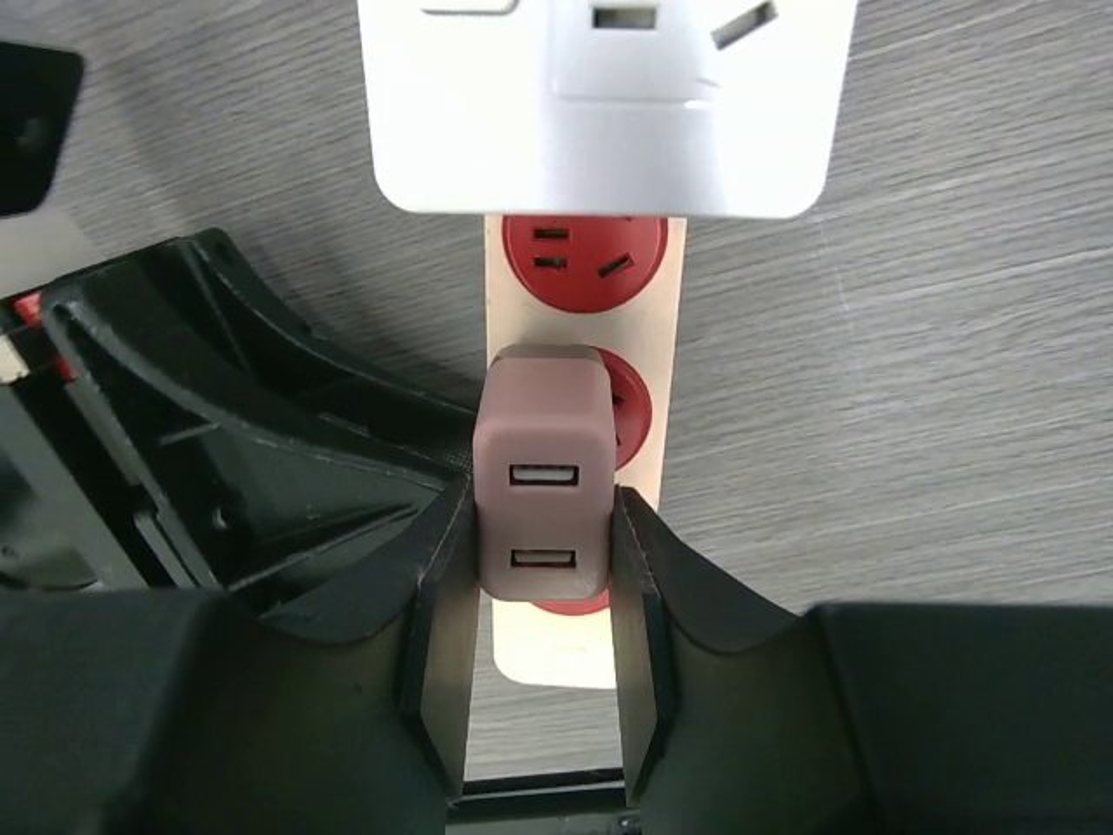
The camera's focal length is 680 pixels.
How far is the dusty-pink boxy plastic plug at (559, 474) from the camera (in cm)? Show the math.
True span ~ 2.5 cm
Endpoints: (473, 474), (614, 474)
Apparent span = 614 - 473 = 141 px
Distance = focal length * true span / apparent span = 680 * 2.5 / 141 = 12.1 cm
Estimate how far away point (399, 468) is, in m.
0.165
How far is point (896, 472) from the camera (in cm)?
21.1
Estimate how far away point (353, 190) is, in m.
0.216
